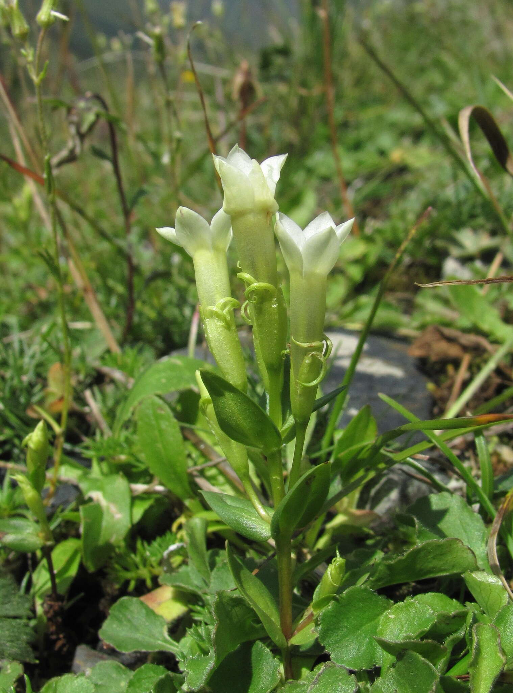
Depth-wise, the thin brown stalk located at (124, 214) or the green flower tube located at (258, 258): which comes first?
green flower tube
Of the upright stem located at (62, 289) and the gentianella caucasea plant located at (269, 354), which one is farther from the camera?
upright stem
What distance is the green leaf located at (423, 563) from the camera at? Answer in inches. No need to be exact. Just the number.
4
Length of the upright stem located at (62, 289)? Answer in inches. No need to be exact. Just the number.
3
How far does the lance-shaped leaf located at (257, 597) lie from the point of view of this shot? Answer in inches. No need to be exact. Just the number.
4
